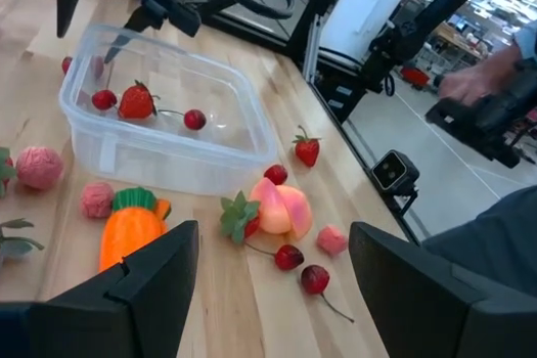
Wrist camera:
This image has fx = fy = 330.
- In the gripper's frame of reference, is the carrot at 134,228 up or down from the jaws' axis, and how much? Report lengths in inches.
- down 1.7in
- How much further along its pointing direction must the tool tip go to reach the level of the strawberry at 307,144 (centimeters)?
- 31.6cm
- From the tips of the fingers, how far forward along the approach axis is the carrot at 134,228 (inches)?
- 3.3in
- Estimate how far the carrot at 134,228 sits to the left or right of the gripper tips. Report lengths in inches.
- left 3.1in
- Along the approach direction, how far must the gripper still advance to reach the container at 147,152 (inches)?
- 5.3in
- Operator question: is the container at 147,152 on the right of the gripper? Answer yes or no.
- no
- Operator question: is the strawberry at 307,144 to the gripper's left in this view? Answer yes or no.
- no
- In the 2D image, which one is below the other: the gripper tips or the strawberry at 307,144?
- the gripper tips
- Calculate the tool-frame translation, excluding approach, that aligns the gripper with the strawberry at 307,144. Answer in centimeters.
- right 6.8cm; down 5.1cm
